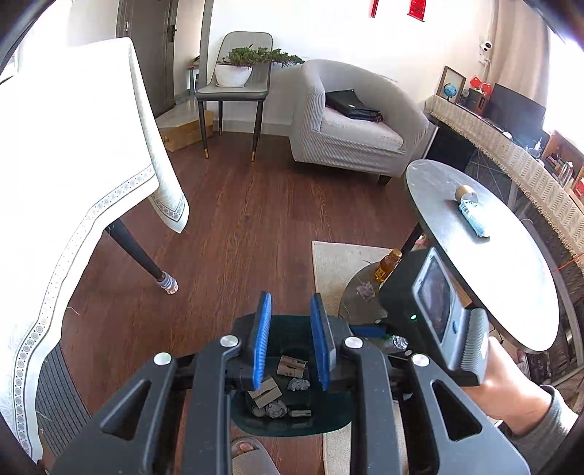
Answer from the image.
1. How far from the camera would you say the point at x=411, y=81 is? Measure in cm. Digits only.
120.1
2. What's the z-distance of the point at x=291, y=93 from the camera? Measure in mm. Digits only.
1357
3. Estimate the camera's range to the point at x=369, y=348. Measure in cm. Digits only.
7.5
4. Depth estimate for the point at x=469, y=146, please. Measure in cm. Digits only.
125.0
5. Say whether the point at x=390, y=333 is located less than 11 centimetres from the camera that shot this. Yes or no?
no
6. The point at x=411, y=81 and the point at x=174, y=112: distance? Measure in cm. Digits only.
231.4
